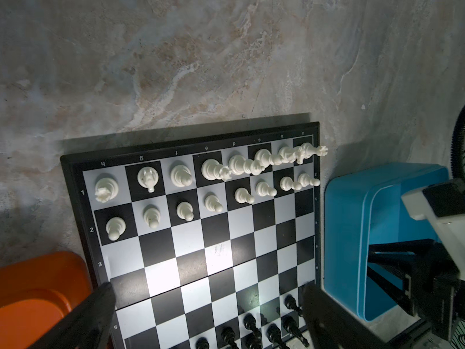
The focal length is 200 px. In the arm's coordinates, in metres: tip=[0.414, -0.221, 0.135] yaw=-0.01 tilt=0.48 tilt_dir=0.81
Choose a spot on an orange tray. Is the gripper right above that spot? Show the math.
Orange tray: pixel (9, 302)
Where the gripper would land: (169, 220)
Gap right in the picture ≈ -0.110 m
Gap up in the picture ≈ -0.026 m
Picture right, in the arm's axes = (cos(yaw), sin(yaw)) = (cos(-0.01), sin(-0.01)) = (1.000, -0.010)
Picture up, in the arm's axes = (-sin(yaw), cos(yaw)) = (0.010, 1.000)
Move = gap right × picture right + gap up × picture up = -0.110 × (1.000, -0.010) + (-0.026) × (0.010, 1.000) = (-0.110, -0.025) m
New position = tip + move = (0.414, -0.221) + (-0.110, -0.025) = (0.304, -0.246) m
Distance to move = √((-0.110)² + (-0.025)²) = 0.113 m
Lined up (within 0.02 m)? 0.113 ≥ 0.02, so no
